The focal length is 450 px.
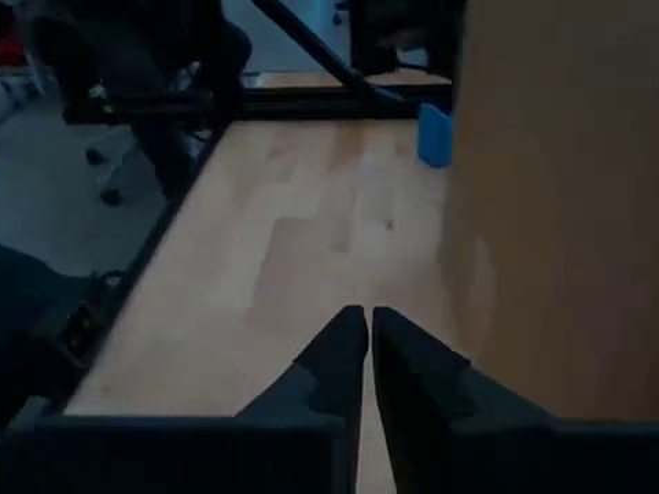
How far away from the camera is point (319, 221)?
19.66 inches

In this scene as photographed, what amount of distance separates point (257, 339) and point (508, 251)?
21.7cm

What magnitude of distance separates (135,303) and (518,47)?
37.4 centimetres

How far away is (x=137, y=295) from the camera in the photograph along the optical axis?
1.401ft

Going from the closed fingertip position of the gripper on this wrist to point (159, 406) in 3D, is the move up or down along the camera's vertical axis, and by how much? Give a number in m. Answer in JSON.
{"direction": "down", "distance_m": 0.103}

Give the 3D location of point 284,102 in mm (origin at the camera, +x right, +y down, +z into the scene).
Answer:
(-71, -229, 700)

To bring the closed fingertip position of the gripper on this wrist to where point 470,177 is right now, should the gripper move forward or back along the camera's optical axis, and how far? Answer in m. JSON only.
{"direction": "forward", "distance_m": 0.211}

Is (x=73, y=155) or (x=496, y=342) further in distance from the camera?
(x=73, y=155)

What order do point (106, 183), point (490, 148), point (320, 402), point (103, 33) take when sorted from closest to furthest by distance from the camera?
point (320, 402), point (490, 148), point (103, 33), point (106, 183)

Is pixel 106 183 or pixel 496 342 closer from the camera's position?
pixel 496 342

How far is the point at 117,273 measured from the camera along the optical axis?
1.460 ft

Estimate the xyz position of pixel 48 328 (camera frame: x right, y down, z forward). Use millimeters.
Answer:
(-214, 62, 331)

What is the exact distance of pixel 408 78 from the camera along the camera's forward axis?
2.315 feet

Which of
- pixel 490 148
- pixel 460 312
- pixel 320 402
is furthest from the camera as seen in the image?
pixel 460 312

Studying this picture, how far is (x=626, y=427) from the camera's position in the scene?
3.4cm

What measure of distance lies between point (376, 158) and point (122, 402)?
16.31 inches

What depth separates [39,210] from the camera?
6.022ft

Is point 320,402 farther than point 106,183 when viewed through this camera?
No

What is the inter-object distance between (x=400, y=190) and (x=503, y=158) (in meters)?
0.276

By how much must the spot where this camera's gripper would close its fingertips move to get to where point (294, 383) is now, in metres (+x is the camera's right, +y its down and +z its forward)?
(-0.013, 0.001, -0.045)

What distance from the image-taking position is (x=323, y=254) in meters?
0.457

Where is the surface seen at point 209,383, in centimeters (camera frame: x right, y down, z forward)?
(-9.5, 10.8, 34.7)

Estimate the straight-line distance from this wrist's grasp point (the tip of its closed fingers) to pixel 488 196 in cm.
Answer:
20.8

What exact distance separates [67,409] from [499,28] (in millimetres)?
398

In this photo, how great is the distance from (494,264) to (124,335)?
31.4 centimetres

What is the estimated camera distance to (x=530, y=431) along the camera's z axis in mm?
40

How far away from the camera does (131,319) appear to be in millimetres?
404
